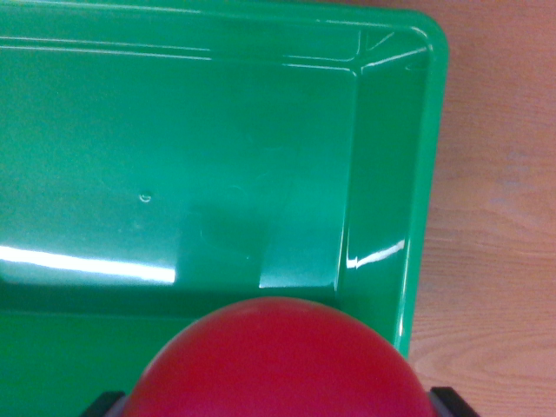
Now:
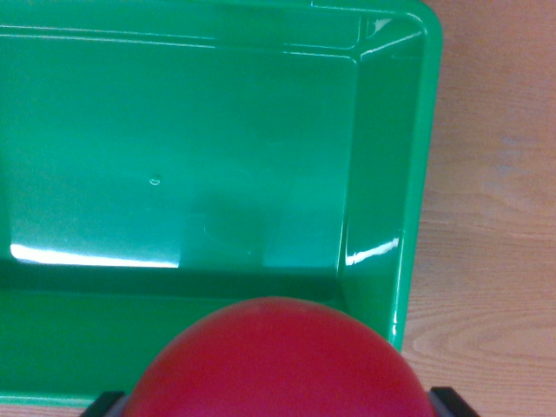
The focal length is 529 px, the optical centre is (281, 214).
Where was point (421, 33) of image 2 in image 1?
[426, 48]
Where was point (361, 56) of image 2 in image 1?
[362, 69]
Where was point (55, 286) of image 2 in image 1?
[41, 305]
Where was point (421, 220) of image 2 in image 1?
[424, 237]
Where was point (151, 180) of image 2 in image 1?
[141, 196]
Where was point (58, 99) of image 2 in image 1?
[44, 112]
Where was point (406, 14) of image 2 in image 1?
[409, 28]
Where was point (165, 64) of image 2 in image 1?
[156, 76]
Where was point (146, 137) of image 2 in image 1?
[136, 152]
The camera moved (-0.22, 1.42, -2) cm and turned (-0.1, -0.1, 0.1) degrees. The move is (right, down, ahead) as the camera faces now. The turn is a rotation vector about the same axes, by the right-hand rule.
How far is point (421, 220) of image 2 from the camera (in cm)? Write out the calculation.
Same point in image 1: (424, 237)
Lens distortion: small
Without the rotation = (424, 237) rotated by (0.1, 0.1, -0.1) degrees = (425, 236)
Parallax in y = 236 − 220 = 16 px
Pixels from centre = 236 − 214 = 22 px
Depth = (focal length × move down − pixels from centre × move ahead) ÷ parallax = (529 × 1.42 − 22 × (-2)) ÷ 16 = (751.18 − (-44)) ÷ 16 = 795.18 ÷ 16 = 49.7 cm
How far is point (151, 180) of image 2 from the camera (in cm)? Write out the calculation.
Same point in image 1: (141, 196)
Lens distortion: small
Without the rotation = (141, 196) rotated by (0.1, 0.1, -0.1) degrees = (142, 195)
Parallax in y = 195 − 180 = 15 px
Pixels from centre = 195 − 214 = -19 px
Depth = (focal length × move down − pixels from centre × move ahead) ÷ parallax = (529 × 1.42 − (-19) × (-2)) ÷ 15 = (751.18 − 38) ÷ 15 = 713.18 ÷ 15 = 47.5 cm
